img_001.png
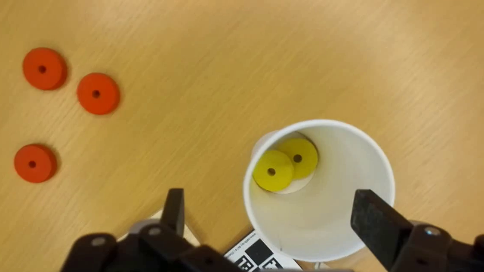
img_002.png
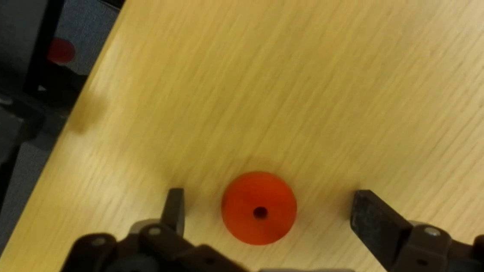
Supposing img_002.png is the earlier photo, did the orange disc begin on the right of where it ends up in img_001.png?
yes
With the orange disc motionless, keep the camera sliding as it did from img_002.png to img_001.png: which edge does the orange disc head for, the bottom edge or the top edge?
the top edge
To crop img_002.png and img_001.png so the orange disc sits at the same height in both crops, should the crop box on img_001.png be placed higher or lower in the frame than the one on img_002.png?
higher
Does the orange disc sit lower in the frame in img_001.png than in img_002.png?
no
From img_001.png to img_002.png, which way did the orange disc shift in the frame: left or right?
right
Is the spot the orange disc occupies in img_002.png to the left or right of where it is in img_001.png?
right
